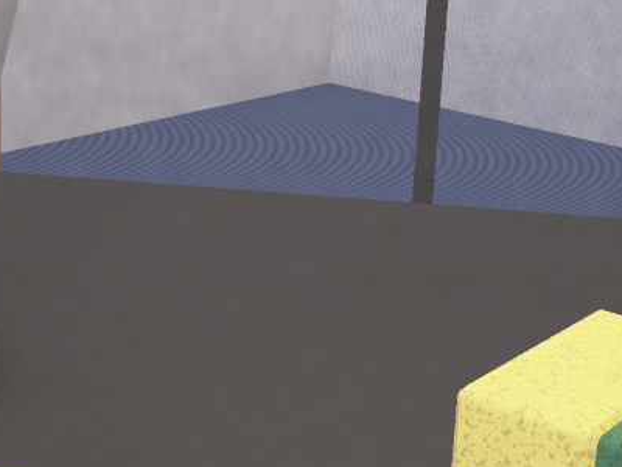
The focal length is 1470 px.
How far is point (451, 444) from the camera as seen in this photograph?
90.8 cm

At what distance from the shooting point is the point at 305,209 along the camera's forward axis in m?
1.358

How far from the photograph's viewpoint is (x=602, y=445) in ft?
0.985

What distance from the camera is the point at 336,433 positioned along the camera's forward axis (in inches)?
36.03

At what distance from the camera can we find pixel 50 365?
39.15 inches

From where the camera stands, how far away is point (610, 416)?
1.014ft

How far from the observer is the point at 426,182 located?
2.607 m

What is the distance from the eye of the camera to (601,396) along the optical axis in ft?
1.045

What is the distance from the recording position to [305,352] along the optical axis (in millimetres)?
1035
